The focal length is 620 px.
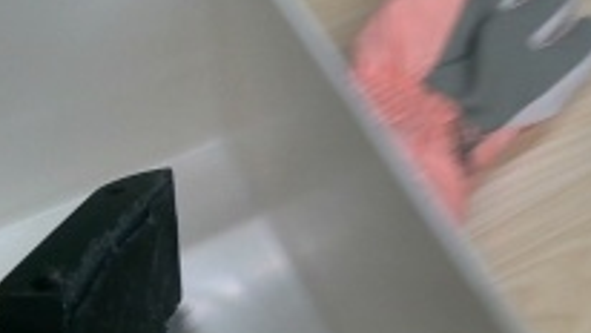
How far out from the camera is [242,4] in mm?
222

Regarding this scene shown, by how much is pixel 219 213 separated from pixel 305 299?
0.057 metres

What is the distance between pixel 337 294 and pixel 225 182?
0.083 m

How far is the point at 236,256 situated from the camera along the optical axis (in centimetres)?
28.1

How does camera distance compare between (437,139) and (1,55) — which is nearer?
(1,55)

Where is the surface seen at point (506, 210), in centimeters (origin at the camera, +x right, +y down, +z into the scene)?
(10.3, 2.2, 29.7)

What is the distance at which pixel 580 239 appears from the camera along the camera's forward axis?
29.0 centimetres

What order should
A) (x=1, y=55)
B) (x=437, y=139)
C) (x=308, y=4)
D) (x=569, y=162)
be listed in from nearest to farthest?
(x=1, y=55), (x=437, y=139), (x=569, y=162), (x=308, y=4)

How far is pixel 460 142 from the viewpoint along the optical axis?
26.6 centimetres

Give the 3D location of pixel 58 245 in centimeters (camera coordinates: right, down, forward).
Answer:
(-2.8, 0.9, 7.6)

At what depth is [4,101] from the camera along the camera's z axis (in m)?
0.238

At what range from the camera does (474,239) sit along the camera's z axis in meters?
0.289

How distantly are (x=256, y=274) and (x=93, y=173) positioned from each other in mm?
87

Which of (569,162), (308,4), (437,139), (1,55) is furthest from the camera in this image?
(308,4)

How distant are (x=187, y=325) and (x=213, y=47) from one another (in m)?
0.117

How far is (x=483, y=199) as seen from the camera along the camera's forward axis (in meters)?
0.300

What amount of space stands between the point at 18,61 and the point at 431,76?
0.170 m

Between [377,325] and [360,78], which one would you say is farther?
[360,78]

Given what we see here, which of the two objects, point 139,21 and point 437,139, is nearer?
point 139,21

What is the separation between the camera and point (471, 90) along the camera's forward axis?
0.282 metres

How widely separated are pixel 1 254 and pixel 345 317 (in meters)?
0.152

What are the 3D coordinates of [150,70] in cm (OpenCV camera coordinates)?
(-5.8, -3.9, 26.0)

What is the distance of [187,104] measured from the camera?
285 millimetres
